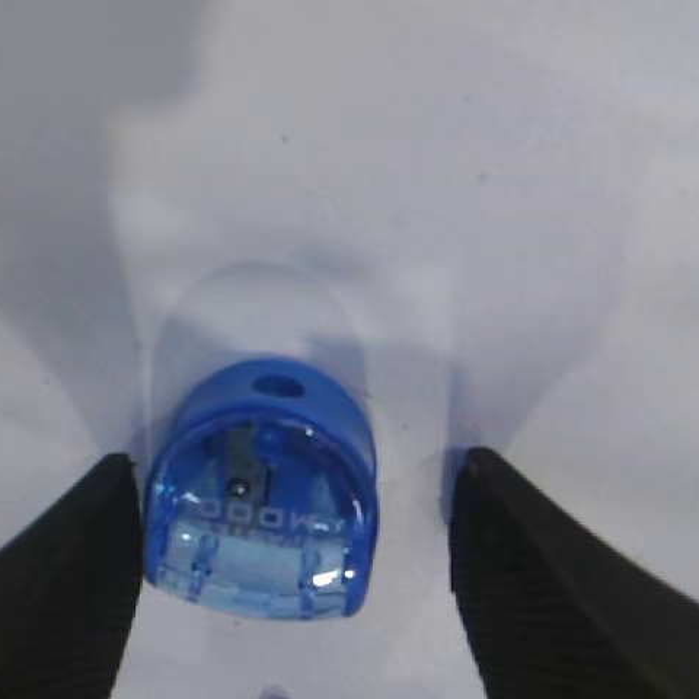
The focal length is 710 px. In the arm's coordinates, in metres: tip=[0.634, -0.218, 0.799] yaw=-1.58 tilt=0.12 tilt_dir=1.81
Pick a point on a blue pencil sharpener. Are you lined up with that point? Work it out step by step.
Blue pencil sharpener: pixel (262, 494)
Where the gripper would land: (289, 471)
Gap right in the picture ≈ -0.003 m
Gap up in the picture ≈ 0.006 m (as if seen from straight overhead; perspective puts the point's pixel below the landing spot)
Picture right, in the arm's axes = (cos(yaw), sin(yaw)) = (cos(-1.58), sin(-1.58)) = (-0.009, -1.000)
Picture up, in the arm's axes = (-sin(yaw), cos(yaw)) = (1.000, -0.009)
Move = gap right × picture right + gap up × picture up = -0.003 × (-0.009, -1.000) + 0.006 × (1.000, -0.009) = (0.006, 0.003) m
Goal = tip + move = (0.634, -0.218) + (0.006, 0.003) = (0.640, -0.215) m
Distance to move = √(0.006² + 0.003²) = 0.007 m
Lined up (within 0.02 m)? 0.007 < 0.02, so yes
